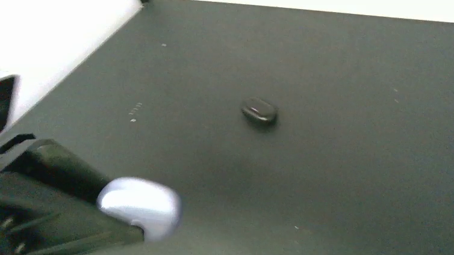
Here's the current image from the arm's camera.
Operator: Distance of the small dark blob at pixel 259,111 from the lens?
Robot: 42.1 cm
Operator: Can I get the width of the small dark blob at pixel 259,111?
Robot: 3.9 cm
